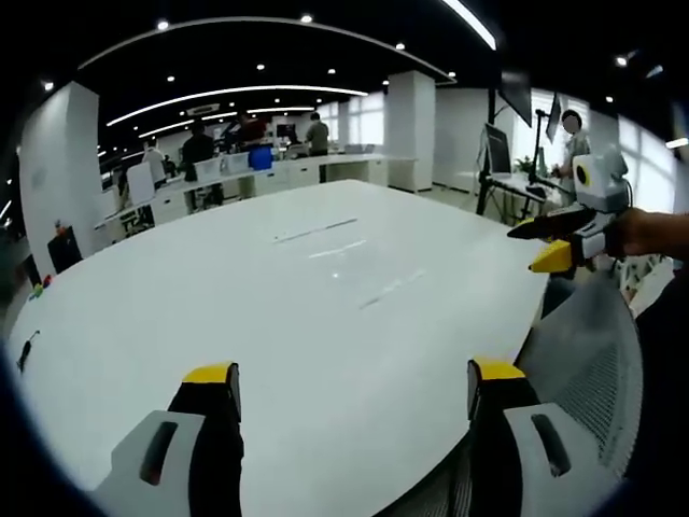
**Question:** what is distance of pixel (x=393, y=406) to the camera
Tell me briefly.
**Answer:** The camera is 21.7 cm from pixel (x=393, y=406).

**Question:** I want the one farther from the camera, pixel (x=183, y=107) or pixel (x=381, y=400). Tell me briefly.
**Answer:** It's pixel (x=183, y=107).

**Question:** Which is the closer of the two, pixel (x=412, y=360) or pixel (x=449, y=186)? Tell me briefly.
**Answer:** Pixel (x=412, y=360) is in front.

